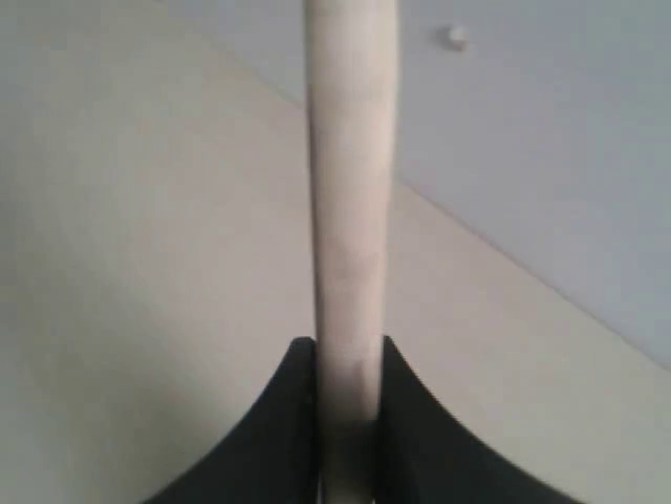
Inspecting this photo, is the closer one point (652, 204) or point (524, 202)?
point (652, 204)

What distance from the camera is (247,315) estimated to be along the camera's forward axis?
33.0cm

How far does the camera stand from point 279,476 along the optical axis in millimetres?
67

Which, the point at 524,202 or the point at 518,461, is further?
the point at 524,202

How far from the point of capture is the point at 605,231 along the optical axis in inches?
13.76

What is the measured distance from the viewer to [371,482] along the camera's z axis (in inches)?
3.69

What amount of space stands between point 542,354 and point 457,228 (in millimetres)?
120

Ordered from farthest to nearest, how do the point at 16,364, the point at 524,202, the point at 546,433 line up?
the point at 524,202
the point at 546,433
the point at 16,364

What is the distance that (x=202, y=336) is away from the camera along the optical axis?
31.3 cm

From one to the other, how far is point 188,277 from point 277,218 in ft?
0.280

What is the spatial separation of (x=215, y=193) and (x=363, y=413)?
13.19 inches

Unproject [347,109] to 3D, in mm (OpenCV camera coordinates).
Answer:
(2, -14, 60)

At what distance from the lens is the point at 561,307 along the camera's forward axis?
0.392 metres

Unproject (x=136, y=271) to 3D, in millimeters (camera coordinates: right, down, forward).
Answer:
(-128, 25, 336)

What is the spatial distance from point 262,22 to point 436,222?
0.242 meters

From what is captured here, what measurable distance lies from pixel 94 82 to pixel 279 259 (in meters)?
0.250

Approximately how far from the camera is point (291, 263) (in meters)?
0.368

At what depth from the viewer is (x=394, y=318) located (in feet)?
1.162

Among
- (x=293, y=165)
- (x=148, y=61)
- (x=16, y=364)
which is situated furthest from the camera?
(x=148, y=61)

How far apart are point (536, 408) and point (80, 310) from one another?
0.938ft

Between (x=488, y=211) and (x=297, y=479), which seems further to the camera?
(x=488, y=211)

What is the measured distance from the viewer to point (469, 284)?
391 millimetres

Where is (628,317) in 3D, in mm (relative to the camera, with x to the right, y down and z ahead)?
(209, 60, 369)
